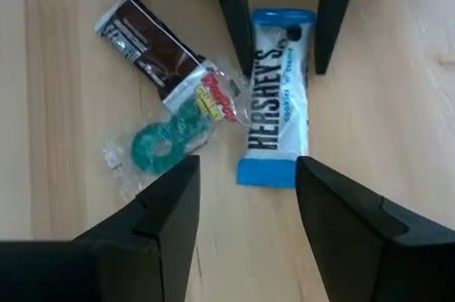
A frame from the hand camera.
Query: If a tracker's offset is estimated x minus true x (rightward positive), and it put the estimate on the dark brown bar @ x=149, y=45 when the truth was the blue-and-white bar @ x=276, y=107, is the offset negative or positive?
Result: Negative.
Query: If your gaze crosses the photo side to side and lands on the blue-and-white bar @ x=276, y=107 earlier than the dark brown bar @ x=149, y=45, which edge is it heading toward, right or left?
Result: Left.
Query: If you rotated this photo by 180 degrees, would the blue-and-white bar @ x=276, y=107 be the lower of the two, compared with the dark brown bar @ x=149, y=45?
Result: No.
